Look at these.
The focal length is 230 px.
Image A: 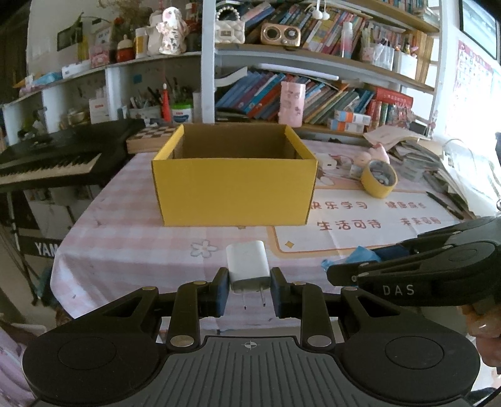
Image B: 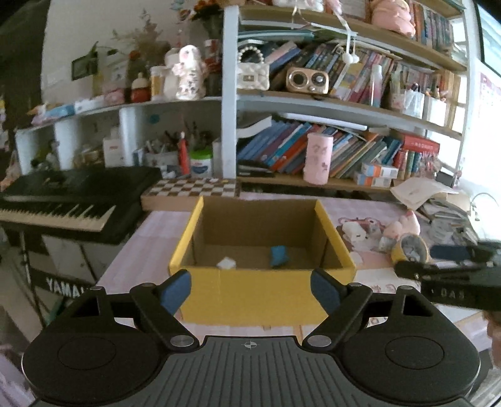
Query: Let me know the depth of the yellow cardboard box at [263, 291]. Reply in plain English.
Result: 28.8 centimetres, roughly.
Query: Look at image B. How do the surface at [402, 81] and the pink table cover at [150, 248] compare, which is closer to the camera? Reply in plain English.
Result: The pink table cover at [150, 248] sits closer.
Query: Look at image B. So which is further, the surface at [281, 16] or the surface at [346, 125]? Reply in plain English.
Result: The surface at [346, 125], I'd say.
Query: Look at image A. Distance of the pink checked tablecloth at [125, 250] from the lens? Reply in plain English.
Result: I'd say 31.8 centimetres.
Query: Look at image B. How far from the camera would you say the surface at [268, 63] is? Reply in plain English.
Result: Approximately 63.6 centimetres.
